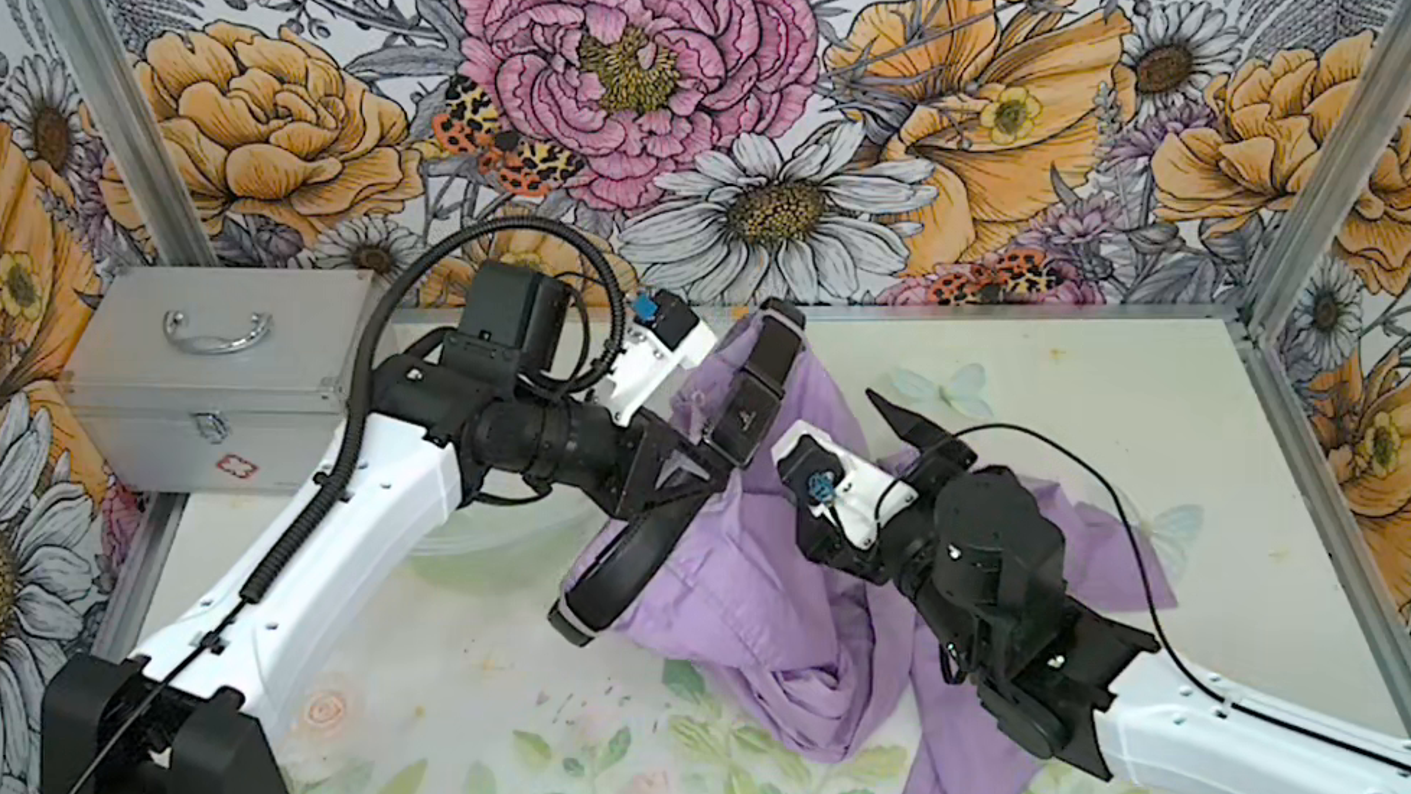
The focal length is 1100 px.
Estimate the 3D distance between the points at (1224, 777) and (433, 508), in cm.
42.2
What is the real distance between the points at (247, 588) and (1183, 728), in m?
0.458
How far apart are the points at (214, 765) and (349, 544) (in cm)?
12.2
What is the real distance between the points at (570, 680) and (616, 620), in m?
0.198
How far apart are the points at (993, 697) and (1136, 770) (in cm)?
8.5
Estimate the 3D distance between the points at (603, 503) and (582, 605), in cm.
9.9
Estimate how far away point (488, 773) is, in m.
0.905
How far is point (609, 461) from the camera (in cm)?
71.4
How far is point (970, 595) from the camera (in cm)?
62.6
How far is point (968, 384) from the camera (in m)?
1.189
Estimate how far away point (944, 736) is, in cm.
90.7
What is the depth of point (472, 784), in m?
0.903
